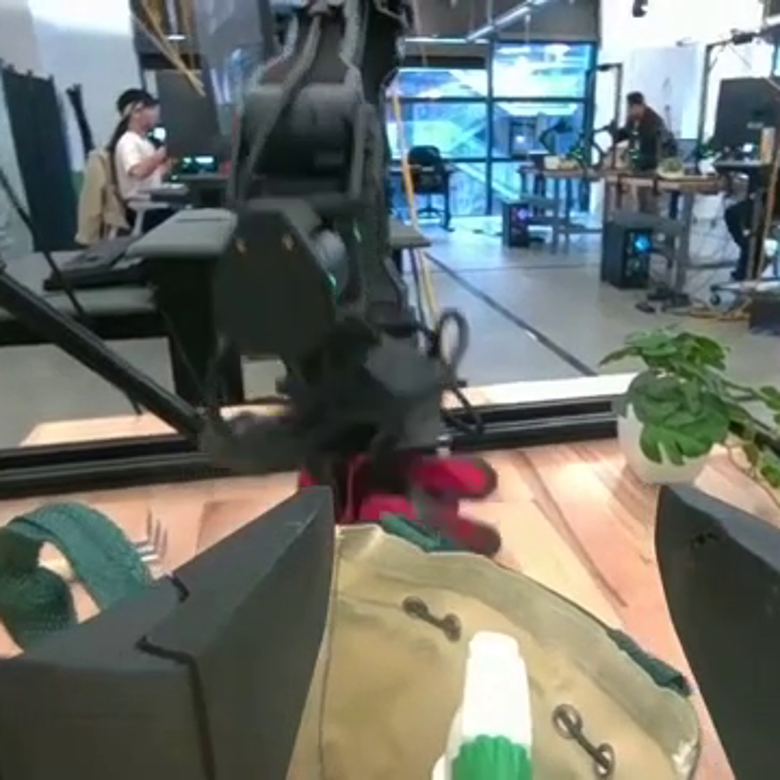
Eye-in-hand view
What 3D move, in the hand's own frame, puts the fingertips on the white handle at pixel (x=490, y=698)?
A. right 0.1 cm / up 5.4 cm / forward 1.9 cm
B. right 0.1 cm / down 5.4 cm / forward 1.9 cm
B
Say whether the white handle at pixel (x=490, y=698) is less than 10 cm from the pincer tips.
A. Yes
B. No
A
